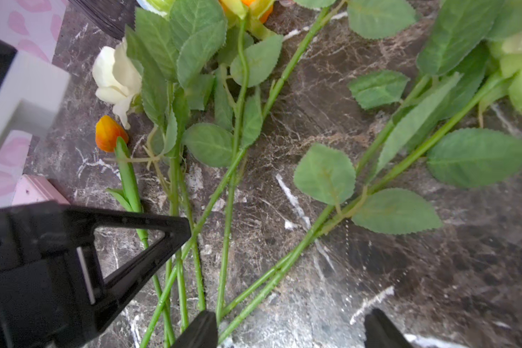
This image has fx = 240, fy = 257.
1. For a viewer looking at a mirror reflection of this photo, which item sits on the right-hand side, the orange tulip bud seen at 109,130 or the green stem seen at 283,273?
the orange tulip bud
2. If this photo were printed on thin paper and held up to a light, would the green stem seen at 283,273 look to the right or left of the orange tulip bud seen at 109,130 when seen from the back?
left
